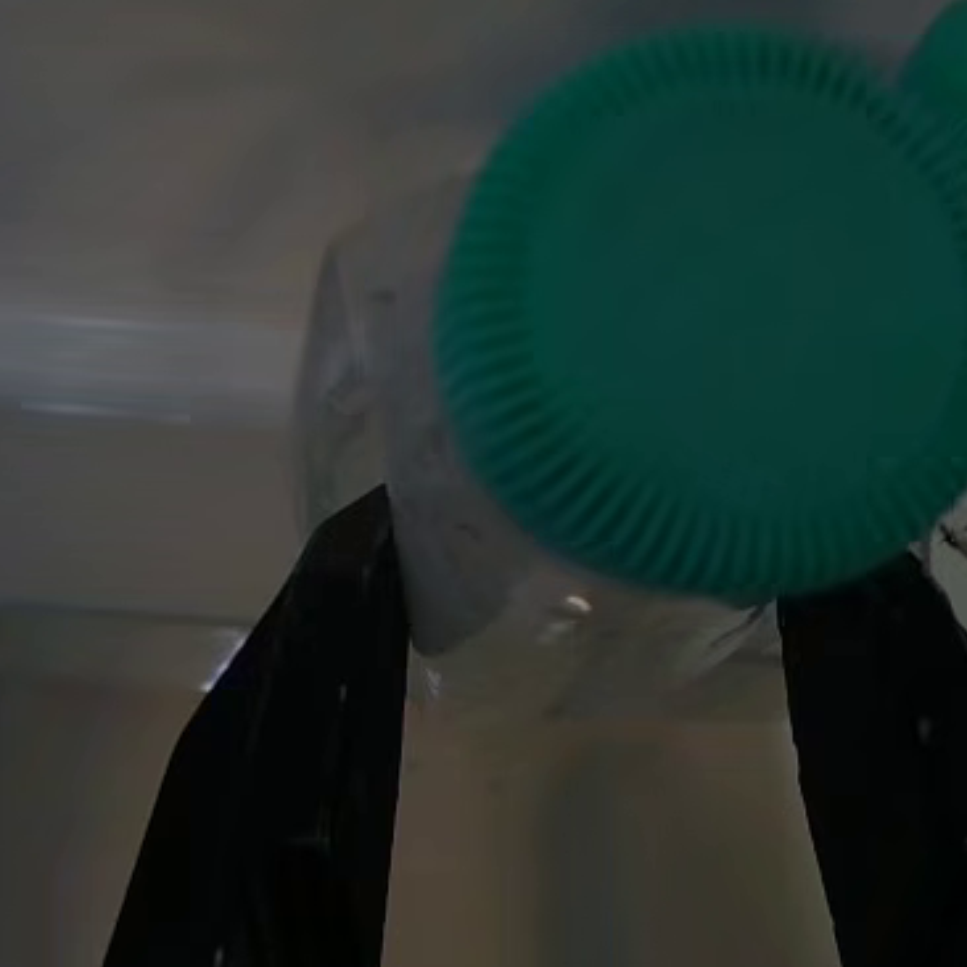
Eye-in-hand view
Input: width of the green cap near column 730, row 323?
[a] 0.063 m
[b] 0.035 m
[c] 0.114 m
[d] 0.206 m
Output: b
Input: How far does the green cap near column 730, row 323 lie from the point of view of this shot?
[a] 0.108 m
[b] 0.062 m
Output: b
